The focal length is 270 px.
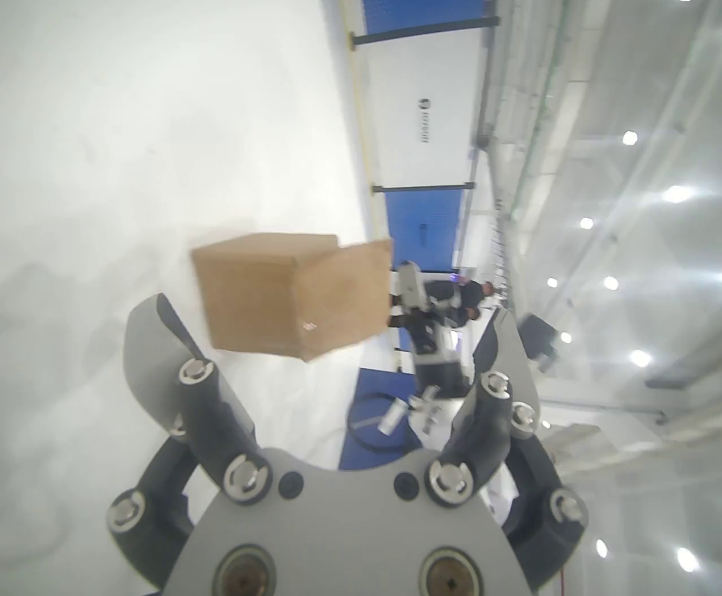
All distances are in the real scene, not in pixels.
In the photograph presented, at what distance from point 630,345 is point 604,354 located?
0.600 meters

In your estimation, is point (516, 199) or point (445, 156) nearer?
point (445, 156)

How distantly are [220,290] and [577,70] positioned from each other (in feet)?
18.484

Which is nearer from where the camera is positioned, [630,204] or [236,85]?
[236,85]

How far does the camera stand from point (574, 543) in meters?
0.059

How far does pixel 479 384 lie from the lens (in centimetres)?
8.4

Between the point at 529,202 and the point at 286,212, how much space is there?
20.221ft

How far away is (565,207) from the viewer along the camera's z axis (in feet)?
15.828

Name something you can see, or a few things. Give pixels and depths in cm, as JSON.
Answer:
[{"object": "carton", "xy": [288, 296], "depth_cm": 16.6}]

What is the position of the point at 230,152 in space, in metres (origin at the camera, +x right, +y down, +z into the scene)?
(-0.104, -0.117, 0.210)

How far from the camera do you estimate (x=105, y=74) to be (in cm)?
11.7

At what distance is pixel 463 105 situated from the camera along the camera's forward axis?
251.4cm

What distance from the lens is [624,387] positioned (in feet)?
15.945

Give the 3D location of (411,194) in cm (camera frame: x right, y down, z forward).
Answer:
(62.0, -126.7, 334.5)

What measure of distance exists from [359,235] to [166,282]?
1.616ft

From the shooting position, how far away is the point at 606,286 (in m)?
4.799

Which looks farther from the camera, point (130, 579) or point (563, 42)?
point (563, 42)

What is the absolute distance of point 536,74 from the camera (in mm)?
3785
